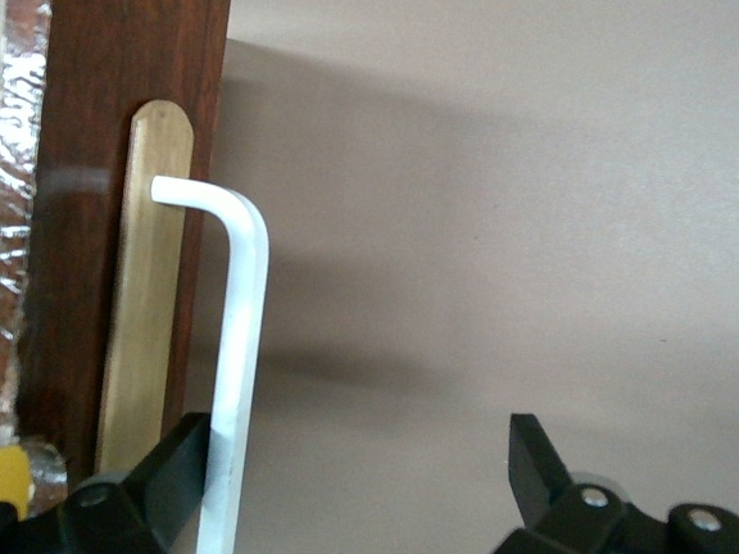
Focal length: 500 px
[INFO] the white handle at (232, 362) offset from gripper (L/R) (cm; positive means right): -3.5
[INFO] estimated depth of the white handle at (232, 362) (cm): 13.8
